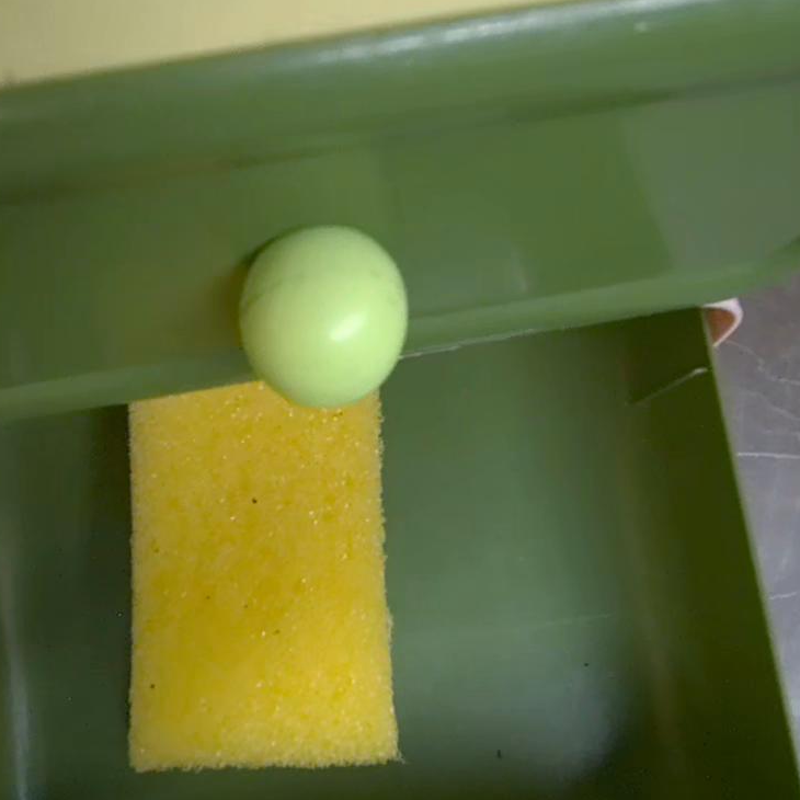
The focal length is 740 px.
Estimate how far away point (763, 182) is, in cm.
10.5
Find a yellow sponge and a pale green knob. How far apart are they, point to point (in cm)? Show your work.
Yellow sponge: at (260, 570), depth ≈ 19.0 cm
Pale green knob: at (326, 300), depth ≈ 9.3 cm
Offset in the image plane ≈ 4.6 cm
Depth offset = 19.0 - 9.3 = 9.7 cm
Total distance = √(offset in the image plane² + depth offset²) = √(4.6² + 9.7²) = 10.7 cm
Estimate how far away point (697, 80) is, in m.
0.081
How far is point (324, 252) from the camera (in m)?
0.094
